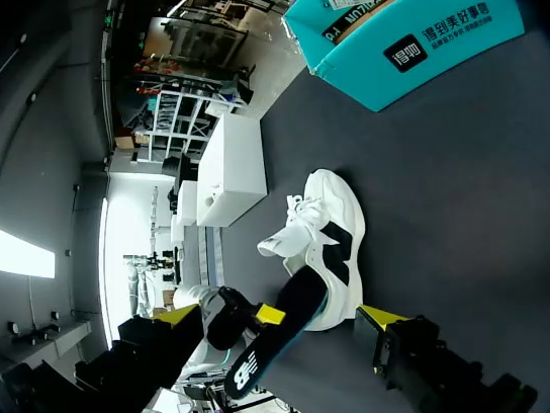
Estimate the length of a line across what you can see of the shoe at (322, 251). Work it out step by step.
True span ≈ 15.4 cm
Edge pixels: (288, 272), (364, 226)
Apparent span = √((364 - 288)² + (272 - 226)²) = 89 px
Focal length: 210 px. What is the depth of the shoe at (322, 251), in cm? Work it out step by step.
Depth = focal length × true span / apparent span = 210 × 15.4 / 89 = 36.3 cm
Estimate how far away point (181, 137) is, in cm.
363.5
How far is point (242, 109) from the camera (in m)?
3.04
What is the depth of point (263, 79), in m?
2.48
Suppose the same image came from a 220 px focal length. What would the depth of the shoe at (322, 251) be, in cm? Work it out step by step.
Depth = focal length × true span / apparent span = 220 × 15.4 / 89 = 38.1 cm
